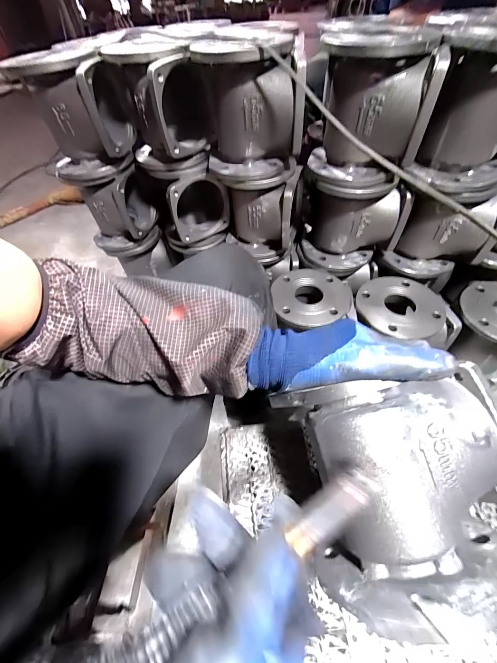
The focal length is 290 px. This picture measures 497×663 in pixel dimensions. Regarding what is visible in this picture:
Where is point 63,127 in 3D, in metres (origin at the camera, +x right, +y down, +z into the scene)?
(-0.378, -0.417, 0.585)

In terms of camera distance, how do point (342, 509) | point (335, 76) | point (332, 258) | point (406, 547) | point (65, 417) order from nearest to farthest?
point (342, 509)
point (406, 547)
point (65, 417)
point (335, 76)
point (332, 258)

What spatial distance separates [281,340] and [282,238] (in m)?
0.484

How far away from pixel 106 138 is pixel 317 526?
2.483 feet

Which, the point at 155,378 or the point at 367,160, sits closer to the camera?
the point at 155,378

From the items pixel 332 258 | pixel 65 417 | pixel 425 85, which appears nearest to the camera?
pixel 65 417

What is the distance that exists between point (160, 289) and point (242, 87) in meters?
0.441

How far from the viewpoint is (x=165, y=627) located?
13.6cm

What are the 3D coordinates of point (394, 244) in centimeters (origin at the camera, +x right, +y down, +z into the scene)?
(33.3, -19.8, 65.3)

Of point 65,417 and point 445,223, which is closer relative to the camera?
point 65,417

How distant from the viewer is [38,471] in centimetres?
26.9

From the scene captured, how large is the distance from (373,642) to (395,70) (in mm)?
742

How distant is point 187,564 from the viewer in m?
0.156

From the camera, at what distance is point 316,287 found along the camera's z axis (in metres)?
0.669

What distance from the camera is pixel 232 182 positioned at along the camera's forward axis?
1.944 ft

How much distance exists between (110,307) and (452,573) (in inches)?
14.60

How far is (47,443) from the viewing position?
27.7 centimetres

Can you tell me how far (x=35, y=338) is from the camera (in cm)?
22.6

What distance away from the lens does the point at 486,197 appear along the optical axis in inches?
20.71

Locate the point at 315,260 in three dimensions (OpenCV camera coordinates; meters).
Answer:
(0.169, -0.177, 0.717)

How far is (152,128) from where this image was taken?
59.3 centimetres

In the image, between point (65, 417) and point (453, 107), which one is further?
point (453, 107)

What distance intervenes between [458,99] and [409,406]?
0.496m
